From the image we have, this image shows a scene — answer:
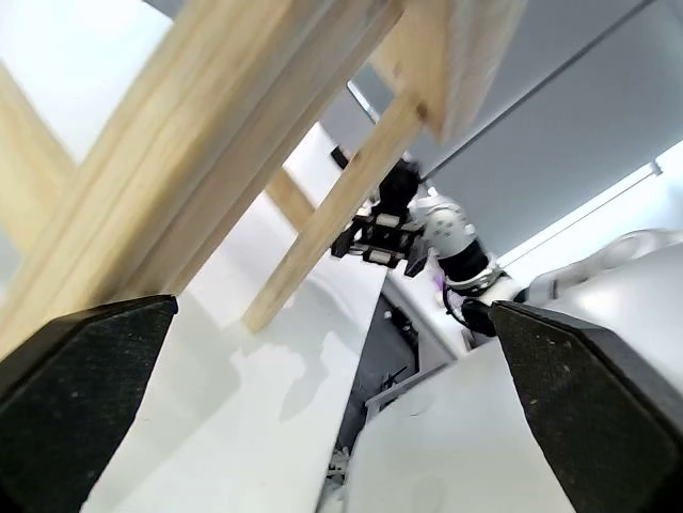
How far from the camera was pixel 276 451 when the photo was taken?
25.7cm

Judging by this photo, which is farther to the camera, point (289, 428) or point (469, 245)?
point (469, 245)

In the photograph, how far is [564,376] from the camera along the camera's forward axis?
70 mm

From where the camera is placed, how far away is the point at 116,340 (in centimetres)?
7.4

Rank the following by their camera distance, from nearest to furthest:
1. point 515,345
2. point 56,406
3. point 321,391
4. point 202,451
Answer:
point 56,406
point 515,345
point 202,451
point 321,391

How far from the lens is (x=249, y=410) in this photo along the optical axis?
0.849 feet

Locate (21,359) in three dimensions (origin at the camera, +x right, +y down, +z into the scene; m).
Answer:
(-0.062, 0.015, 0.063)

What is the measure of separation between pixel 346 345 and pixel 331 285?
0.288ft

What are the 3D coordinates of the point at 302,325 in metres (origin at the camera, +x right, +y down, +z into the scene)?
(-0.045, 0.052, 0.375)

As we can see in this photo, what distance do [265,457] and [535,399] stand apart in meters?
0.223

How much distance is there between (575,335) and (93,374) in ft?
0.329

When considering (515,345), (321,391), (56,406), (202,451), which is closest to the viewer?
(56,406)

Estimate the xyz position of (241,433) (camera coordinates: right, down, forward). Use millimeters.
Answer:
(-74, 114, 242)

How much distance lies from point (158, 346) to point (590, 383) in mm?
105

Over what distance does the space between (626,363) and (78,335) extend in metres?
0.105

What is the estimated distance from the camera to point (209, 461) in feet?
0.697

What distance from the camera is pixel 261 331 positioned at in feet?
1.044

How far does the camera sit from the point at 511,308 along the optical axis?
0.091 meters

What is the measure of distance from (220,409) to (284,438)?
0.062 metres

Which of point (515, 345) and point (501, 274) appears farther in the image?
point (501, 274)

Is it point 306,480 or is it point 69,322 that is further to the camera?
point 306,480

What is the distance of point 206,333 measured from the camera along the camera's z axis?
27.0cm

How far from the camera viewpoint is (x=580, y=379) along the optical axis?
66 millimetres
